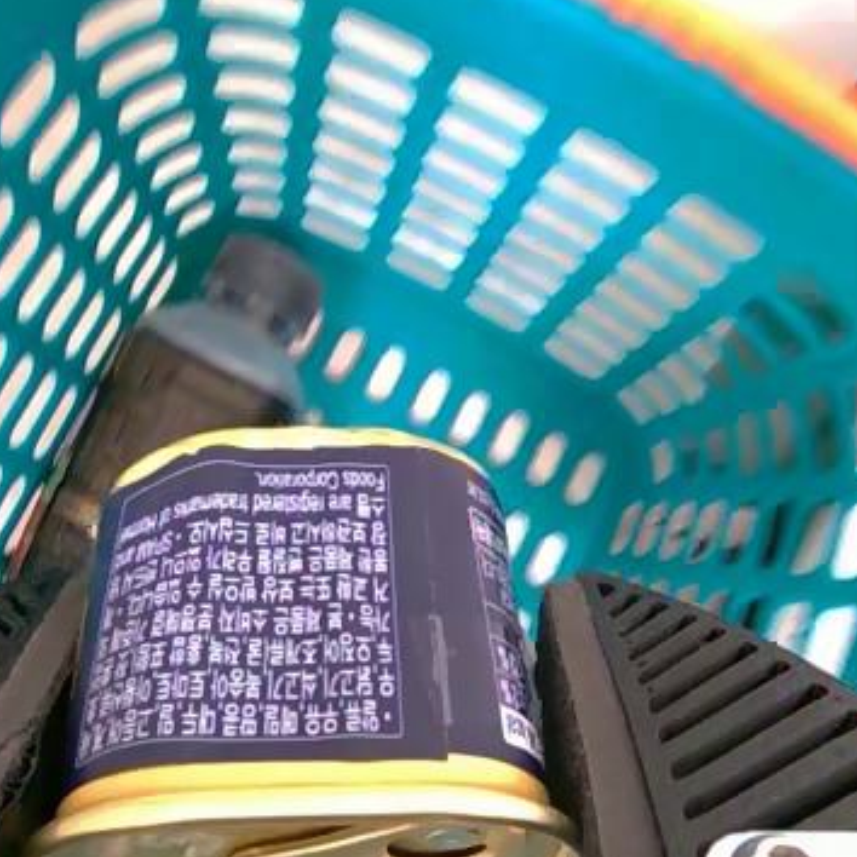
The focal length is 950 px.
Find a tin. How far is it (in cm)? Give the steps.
Pixel: (306, 850)
Endpoints: (73, 742), (538, 742)
Apparent span = 538 - 73 = 465 px
True span: about 4.7 cm
Distance = focal length * true span / apparent span = 950 * 4.7 / 465 = 9.6 cm
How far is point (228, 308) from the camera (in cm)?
32.5
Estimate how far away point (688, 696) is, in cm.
9.4
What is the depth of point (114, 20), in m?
0.231
